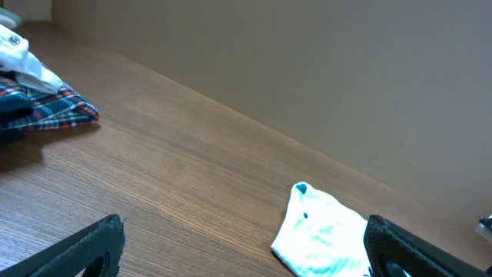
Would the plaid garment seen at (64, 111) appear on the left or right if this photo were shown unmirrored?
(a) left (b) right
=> (a) left
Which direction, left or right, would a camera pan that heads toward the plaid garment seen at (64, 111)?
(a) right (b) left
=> (b) left
